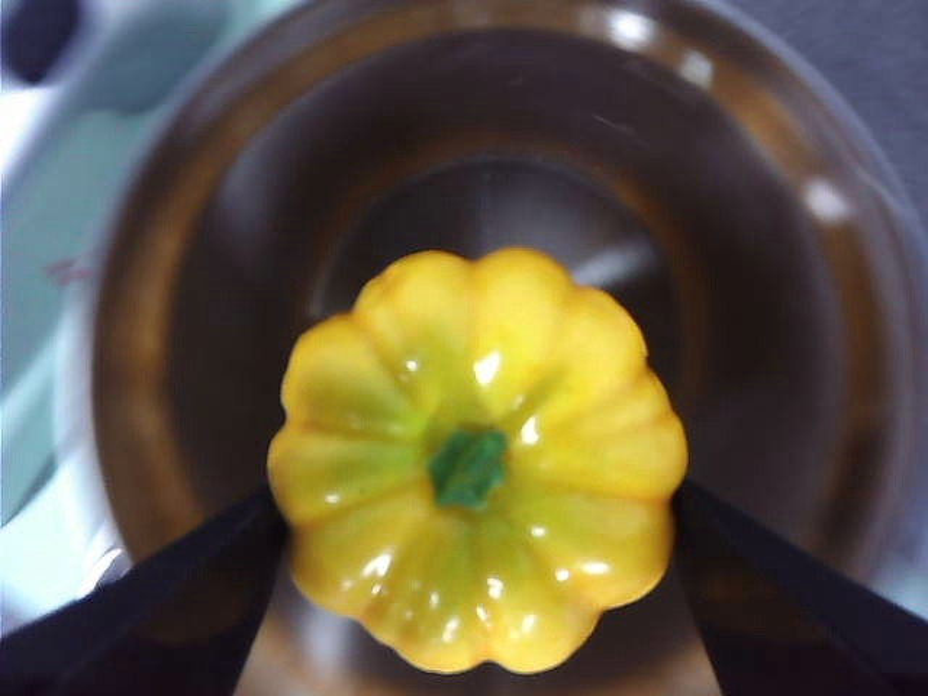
Input: how far to the pumpkin from gripper tips in each direction
Output: left: 0mm, up: 22mm, back: 20mm
